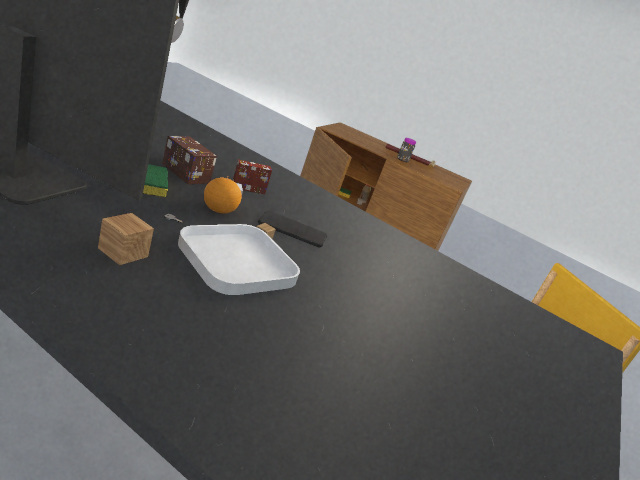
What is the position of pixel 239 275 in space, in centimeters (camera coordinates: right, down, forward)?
(-15.1, 6.7, 95.5)

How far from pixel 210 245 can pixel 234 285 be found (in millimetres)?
162

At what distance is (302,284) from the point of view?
3.301ft

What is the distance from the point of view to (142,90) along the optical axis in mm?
842

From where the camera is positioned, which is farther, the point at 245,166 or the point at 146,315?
the point at 245,166

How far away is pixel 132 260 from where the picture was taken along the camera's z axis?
887mm

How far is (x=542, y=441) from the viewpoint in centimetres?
82.0

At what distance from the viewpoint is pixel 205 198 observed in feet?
3.722

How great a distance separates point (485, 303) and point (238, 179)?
679 millimetres

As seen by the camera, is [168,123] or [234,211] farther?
[168,123]

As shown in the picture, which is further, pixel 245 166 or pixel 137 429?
pixel 245 166

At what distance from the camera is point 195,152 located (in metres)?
1.232

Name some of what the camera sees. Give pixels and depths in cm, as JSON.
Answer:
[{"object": "box", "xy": [189, 159], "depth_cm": 122.5}]

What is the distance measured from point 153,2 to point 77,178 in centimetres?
44.6

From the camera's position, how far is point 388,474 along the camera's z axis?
66.0 centimetres

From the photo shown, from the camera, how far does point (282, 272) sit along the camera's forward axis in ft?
3.332

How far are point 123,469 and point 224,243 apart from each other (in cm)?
97.2

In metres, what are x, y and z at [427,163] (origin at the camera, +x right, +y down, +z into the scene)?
(0.568, -0.404, 2.692)
